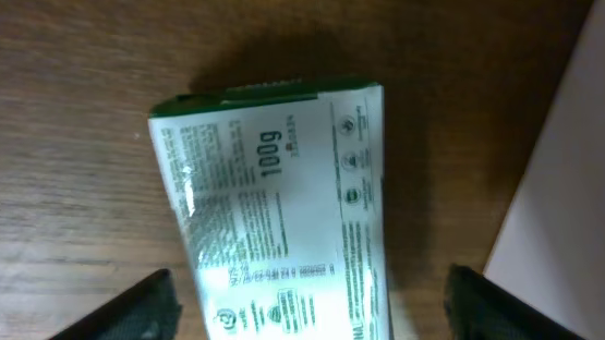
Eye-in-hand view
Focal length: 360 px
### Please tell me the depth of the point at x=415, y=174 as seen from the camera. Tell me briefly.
About 5 inches from the camera.

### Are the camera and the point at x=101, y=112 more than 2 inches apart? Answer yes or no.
yes

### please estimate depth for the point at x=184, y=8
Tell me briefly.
About 4 inches from the camera.

